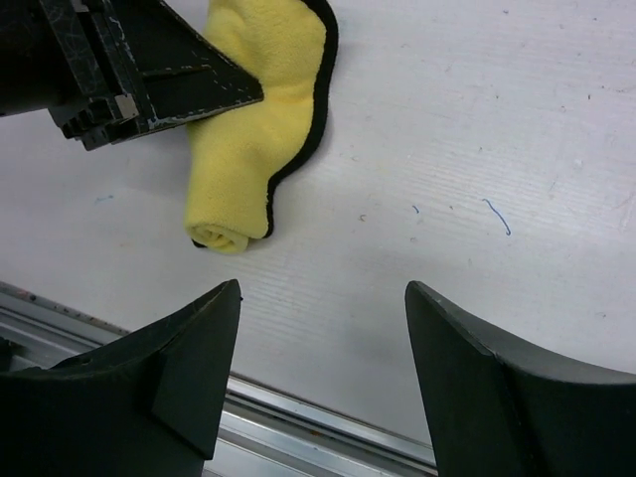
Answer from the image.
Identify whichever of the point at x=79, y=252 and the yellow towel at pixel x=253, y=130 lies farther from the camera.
point at x=79, y=252
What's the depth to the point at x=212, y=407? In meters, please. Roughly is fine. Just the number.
0.11
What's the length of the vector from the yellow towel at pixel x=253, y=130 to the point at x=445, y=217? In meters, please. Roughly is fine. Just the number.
0.12
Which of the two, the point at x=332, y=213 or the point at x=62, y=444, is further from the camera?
point at x=332, y=213
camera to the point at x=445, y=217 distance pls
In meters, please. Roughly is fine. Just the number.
0.22
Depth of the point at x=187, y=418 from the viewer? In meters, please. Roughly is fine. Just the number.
0.09
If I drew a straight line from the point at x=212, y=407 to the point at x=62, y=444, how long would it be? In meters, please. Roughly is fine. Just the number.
0.06
